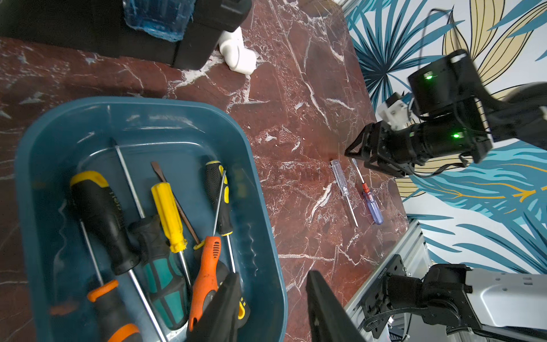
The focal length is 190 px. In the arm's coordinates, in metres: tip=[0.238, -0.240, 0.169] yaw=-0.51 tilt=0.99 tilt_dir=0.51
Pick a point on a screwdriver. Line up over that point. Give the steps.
Screwdriver: at (95, 200)
Where the gripper would land: (187, 256)
Offset right in the image ≈ -0.083 m
Offset up in the image ≈ 0.045 m
Image right, in the arm's axes = (cos(yaw), sin(yaw)) = (cos(-0.51), sin(-0.51)) = (0.873, -0.488)
Image up, in the arm's axes = (-sin(yaw), cos(yaw)) = (0.488, 0.873)
Move = offset right * image right + offset up * image up = -0.083 * (0.873, -0.488) + 0.045 * (0.488, 0.873) = (-0.050, 0.080) m
Target = tip + move = (0.238, -0.240) + (-0.050, 0.080) = (0.188, -0.160) m
Length of the move = sqrt((-0.050)^2 + 0.080^2) = 0.094 m
Lined up already (within 0.02 m)? 0.094 >= 0.02, so no
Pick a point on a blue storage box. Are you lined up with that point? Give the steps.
Blue storage box: at (181, 134)
Where the gripper would land: (187, 256)
Offset right in the image ≈ -0.026 m
Offset up in the image ≈ 0.124 m
Image right, in the arm's axes = (cos(yaw), sin(yaw)) = (cos(-0.51), sin(-0.51)) = (0.873, -0.488)
Image up, in the arm's axes = (-sin(yaw), cos(yaw)) = (0.488, 0.873)
Move = offset right * image right + offset up * image up = -0.026 * (0.873, -0.488) + 0.124 * (0.488, 0.873) = (0.038, 0.121) m
Target = tip + move = (0.238, -0.240) + (0.038, 0.121) = (0.276, -0.119) m
Length of the move = sqrt(0.038^2 + 0.121^2) = 0.127 m
Lined up (within 0.02 m)? 0.127 >= 0.02, so no
